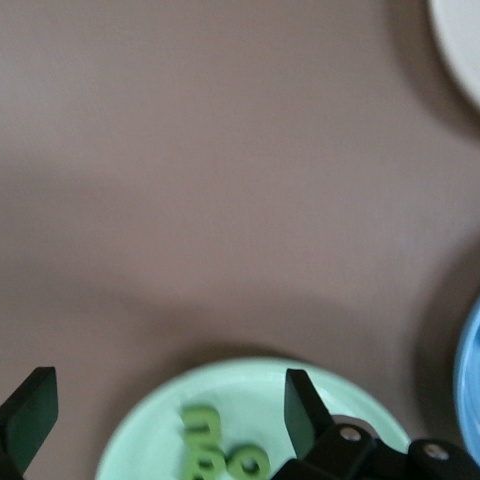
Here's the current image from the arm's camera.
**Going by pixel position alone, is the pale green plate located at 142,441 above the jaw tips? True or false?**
False.

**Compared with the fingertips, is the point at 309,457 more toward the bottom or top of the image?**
Bottom.

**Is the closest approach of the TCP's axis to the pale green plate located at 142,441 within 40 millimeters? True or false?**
False.

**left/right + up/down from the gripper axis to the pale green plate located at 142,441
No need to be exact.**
2 centimeters to the left, 7 centimeters down.

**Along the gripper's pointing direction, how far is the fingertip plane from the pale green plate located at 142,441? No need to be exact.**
7 centimeters.

